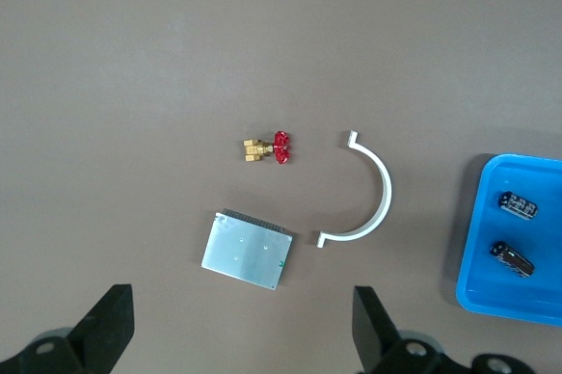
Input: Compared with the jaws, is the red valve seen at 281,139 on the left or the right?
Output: Right, no doubt.
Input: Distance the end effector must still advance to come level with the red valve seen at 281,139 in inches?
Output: About 16.6 in, forward only.
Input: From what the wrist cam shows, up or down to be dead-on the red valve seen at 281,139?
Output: In the picture, up.
